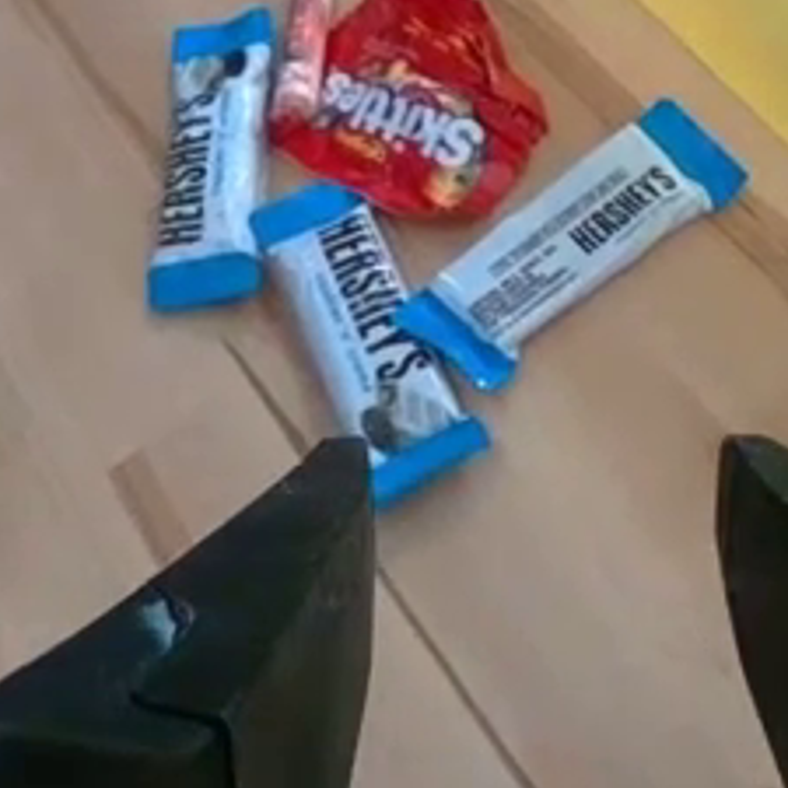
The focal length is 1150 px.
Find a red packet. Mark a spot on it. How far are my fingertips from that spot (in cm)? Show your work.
Where the fingertips would meet: at (573, 498), depth ≈ 10.9 cm
Red packet: at (429, 124), depth ≈ 31.6 cm
Ahead = object depth - fingertip depth = 31.6 - 10.9 = 20.7 cm
Right of the fingertips ≈ -2.0 cm
Down from the fingertips ≈ -6.8 cm
Straight-line distance = √(ahead² + right² + down²) = √(20.7² + (-2.0)² + (-6.8)²) = 21.9 cm
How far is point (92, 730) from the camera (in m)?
0.056
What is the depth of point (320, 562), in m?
0.078
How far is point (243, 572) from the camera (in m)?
0.076
